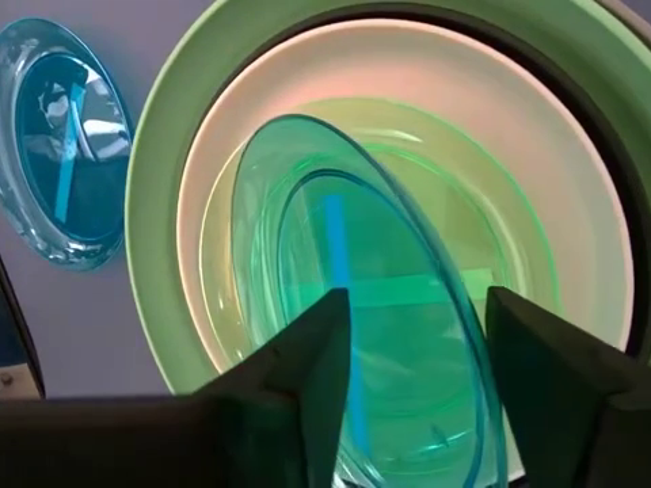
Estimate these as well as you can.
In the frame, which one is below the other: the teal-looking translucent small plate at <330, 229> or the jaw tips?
the jaw tips

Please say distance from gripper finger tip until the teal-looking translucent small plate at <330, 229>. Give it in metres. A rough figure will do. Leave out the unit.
0.06

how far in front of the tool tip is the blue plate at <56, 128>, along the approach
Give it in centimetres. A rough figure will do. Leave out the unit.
21

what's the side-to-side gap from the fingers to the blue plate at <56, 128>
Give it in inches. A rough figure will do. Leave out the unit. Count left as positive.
+9

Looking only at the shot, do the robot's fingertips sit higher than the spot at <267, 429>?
yes

